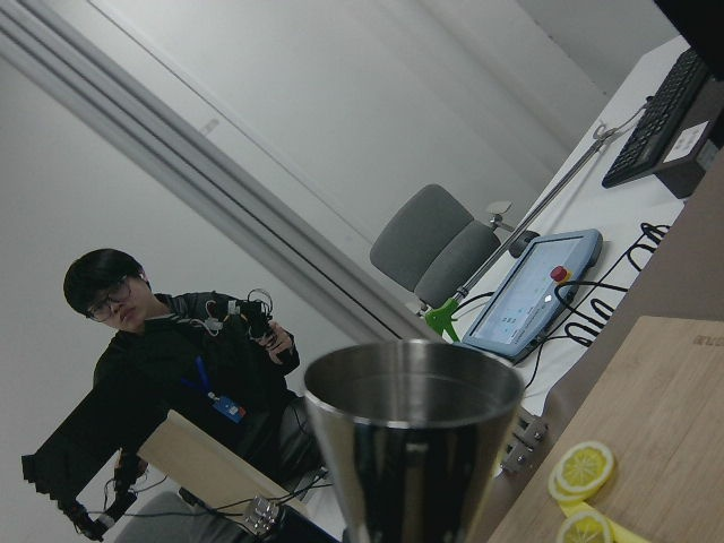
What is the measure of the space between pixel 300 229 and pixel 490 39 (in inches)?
82.74

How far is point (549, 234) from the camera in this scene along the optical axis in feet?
3.700

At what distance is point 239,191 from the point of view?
1.670 ft

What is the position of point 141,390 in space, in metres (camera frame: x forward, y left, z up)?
(1.062, 0.446, -0.235)

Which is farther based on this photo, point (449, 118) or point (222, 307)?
point (449, 118)

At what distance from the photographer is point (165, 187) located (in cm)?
49.2

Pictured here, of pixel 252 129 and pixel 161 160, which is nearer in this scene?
pixel 161 160

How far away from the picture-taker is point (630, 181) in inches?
42.12

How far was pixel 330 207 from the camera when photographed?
2525mm

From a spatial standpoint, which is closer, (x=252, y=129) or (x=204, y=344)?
(x=204, y=344)

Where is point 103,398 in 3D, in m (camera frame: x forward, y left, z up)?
(1.041, 0.513, -0.246)

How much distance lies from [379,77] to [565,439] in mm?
2320

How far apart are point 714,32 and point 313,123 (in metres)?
1.938

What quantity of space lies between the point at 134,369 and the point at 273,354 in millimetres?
445

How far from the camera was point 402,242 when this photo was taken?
2.163 meters

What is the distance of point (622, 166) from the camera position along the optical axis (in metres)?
1.086

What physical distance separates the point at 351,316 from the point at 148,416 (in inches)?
28.32

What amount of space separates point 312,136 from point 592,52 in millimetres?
1252

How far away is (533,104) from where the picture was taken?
2.387 m

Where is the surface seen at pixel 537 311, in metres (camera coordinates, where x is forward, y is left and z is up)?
(0.952, -0.317, -0.067)

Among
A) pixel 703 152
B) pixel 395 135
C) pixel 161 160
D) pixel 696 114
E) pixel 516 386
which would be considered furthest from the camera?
pixel 395 135

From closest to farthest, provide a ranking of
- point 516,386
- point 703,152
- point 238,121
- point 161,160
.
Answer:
point 516,386, point 161,160, point 703,152, point 238,121

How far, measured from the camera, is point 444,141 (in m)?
2.654
